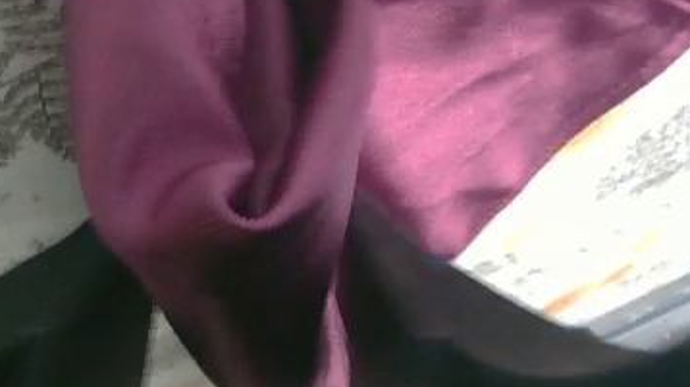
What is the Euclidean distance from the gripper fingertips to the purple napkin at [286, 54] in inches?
Approximately 1.8 inches
